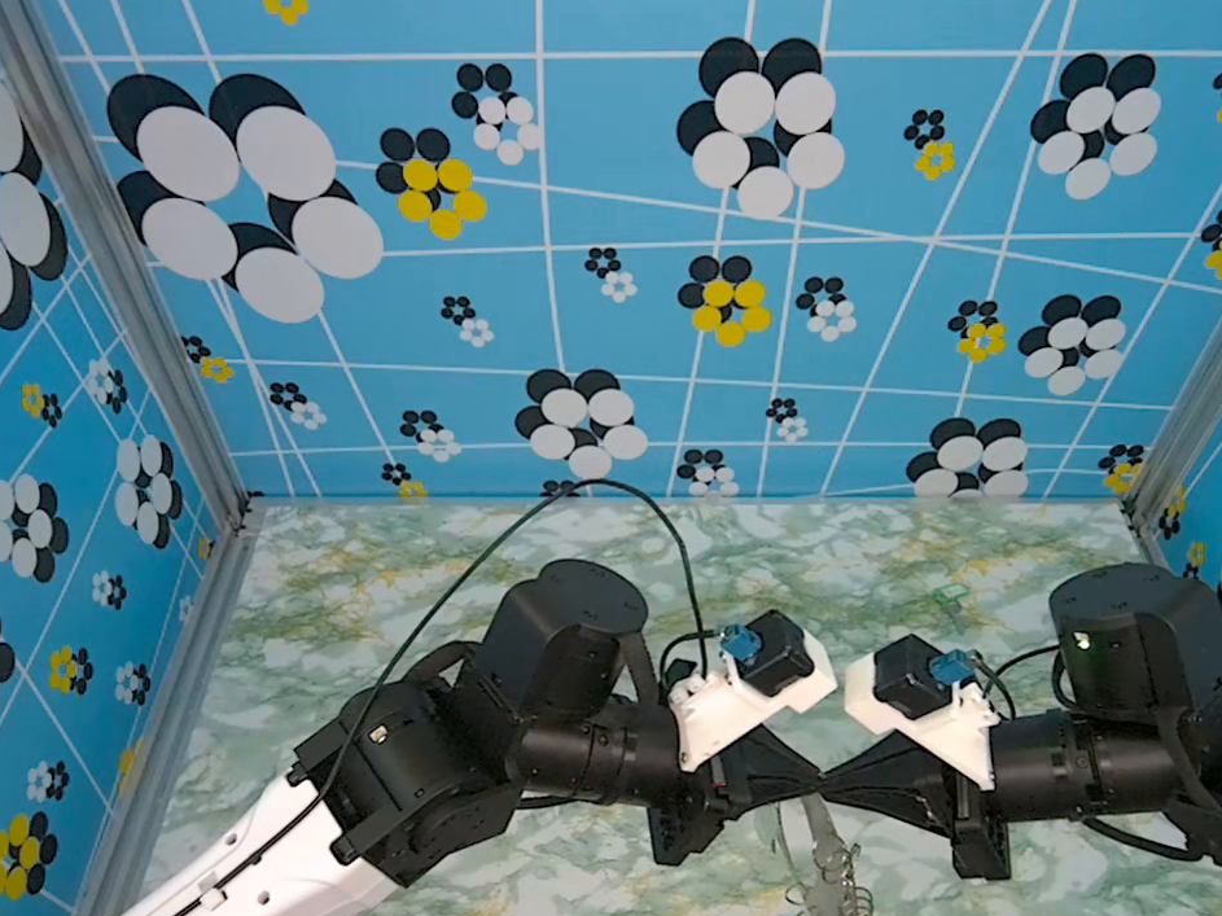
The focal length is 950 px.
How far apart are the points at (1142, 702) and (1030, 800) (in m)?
0.08
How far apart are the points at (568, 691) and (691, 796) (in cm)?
9.6
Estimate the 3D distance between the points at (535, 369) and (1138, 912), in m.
0.84
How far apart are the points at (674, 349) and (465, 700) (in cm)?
71.8
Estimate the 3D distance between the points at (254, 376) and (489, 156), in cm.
39.8
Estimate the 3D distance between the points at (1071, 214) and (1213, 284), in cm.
19.0
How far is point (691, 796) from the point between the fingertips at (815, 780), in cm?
10.8
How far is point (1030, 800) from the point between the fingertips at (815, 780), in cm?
12.2
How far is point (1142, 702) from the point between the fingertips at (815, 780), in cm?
18.7
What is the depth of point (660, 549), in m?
1.17
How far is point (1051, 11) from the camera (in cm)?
82.3
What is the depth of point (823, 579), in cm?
114.8
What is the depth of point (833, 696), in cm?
48.6
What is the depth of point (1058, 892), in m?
0.90
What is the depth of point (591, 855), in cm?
92.8
